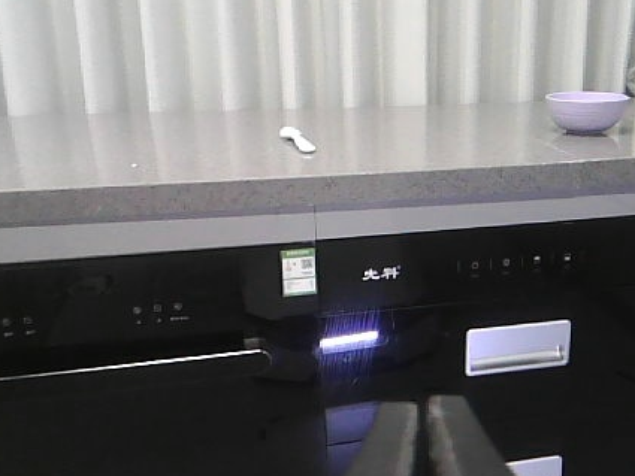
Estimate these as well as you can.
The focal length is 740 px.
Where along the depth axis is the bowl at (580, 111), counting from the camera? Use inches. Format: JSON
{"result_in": 46.7}
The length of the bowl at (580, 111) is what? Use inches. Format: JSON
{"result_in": 4.7}
